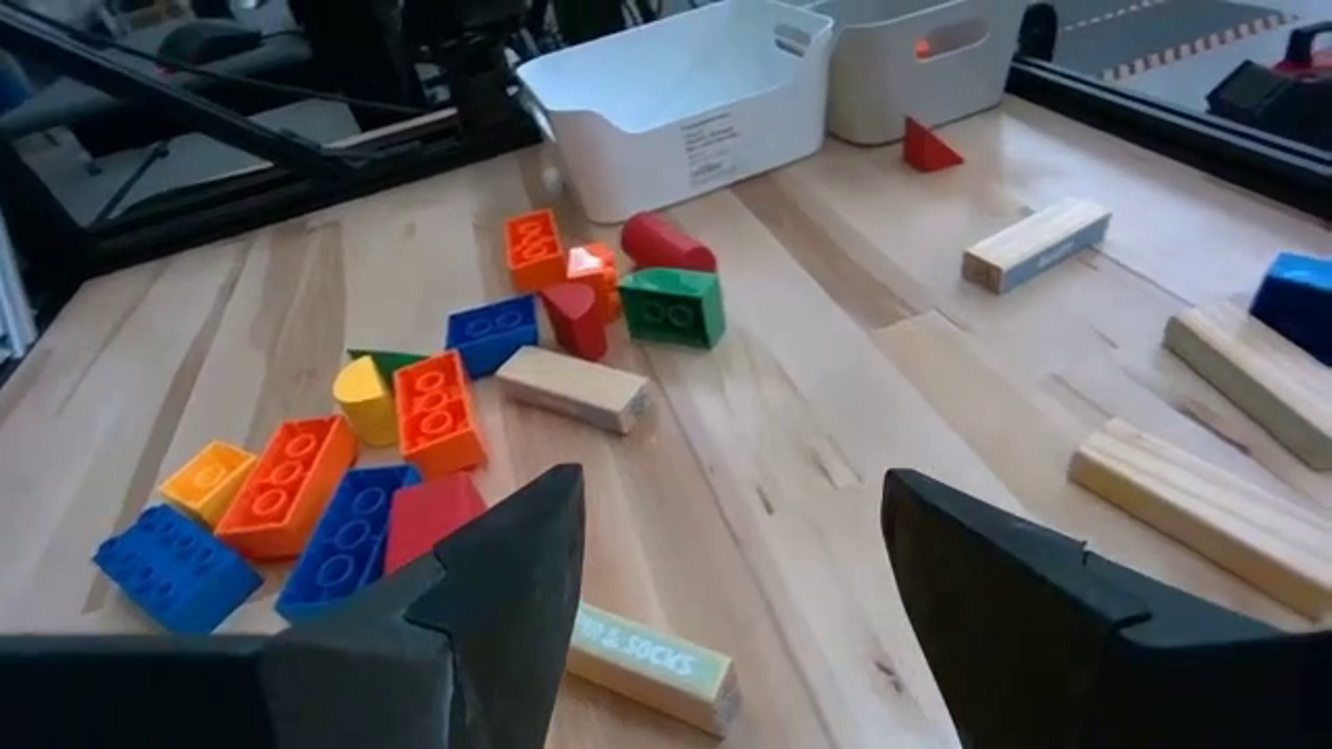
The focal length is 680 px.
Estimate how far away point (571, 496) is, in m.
0.093
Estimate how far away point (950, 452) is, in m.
0.260
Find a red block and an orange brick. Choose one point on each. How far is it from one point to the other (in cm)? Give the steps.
Red block: at (438, 506), depth ≈ 24.7 cm
Orange brick: at (265, 527), depth ≈ 26.3 cm
Offset in the image plane ≈ 7.5 cm
Depth offset = 26.3 - 24.7 = 1.6 cm
Straight-line distance = √(offset in the image plane² + depth offset²) = √(7.5² + 1.6²) = 7.7 cm
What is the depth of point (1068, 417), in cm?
26.2
